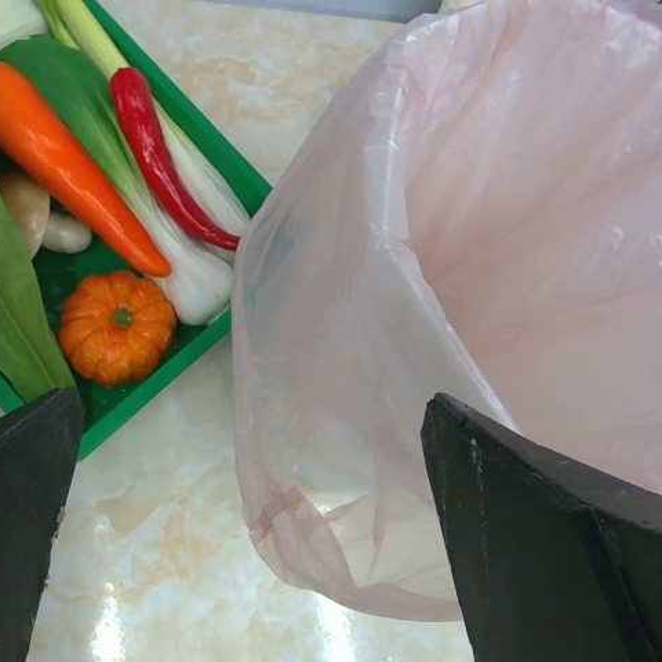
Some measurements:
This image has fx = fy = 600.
### The small pumpkin doesn't move. Which way, right or left, does the carrot need to travel in the image to reach it?
Right

### Left or right: which way does the red chilli travel to reach the carrot in this shot?
Left

### Is the width of the small pumpkin shorter than 33 millimetres? True or false?
False

### The red chilli doesn't move. Which direction in the frame, up or down, does the small pumpkin have to travel to reach it?
Up

